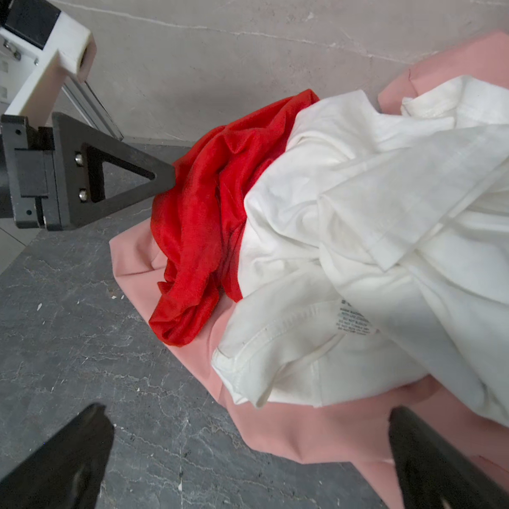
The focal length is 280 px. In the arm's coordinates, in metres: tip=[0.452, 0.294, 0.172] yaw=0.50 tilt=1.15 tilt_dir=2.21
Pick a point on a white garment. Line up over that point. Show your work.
White garment: pixel (454, 214)
Spot straight below the gripper: (300, 454)
Gap right in the image ≈ 0.108 m
Gap up in the image ≈ 0.094 m
Image right, in the arm's axes = (cos(yaw), sin(yaw)) = (cos(0.50), sin(0.50)) = (0.878, 0.479)
Image up, in the arm's axes = (-sin(yaw), cos(yaw)) = (-0.479, 0.878)
Move = gap right · image right + gap up · image up = 0.108 · (0.878, 0.479) + 0.094 · (-0.479, 0.878) = (0.050, 0.134) m
Target = tip + move = (0.452, 0.294) + (0.050, 0.134) = (0.502, 0.428) m
Length of the move = √(0.050² + 0.134²) = 0.143 m
Already lined up (within 0.02 m)? 0.143 ≥ 0.02, so no
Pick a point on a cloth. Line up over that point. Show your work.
Cloth: pixel (197, 225)
Spot straight below the gripper: (300, 454)
Gap right in the image ≈ -0.055 m
Gap up in the image ≈ 0.139 m
Image right, in the arm's axes = (cos(yaw), sin(yaw)) = (cos(0.50), sin(0.50)) = (0.878, 0.479)
Image up, in the arm's axes = (-sin(yaw), cos(yaw)) = (-0.479, 0.878)
Move = gap right · image right + gap up · image up = -0.055 · (0.878, 0.479) + 0.139 · (-0.479, 0.878) = (-0.115, 0.096) m
Target = tip + move = (0.452, 0.294) + (-0.115, 0.096) = (0.337, 0.390) m
Length of the move = √((-0.115)² + 0.096²) = 0.150 m
Already lined up (within 0.02 m)? 0.150 ≥ 0.02, so no
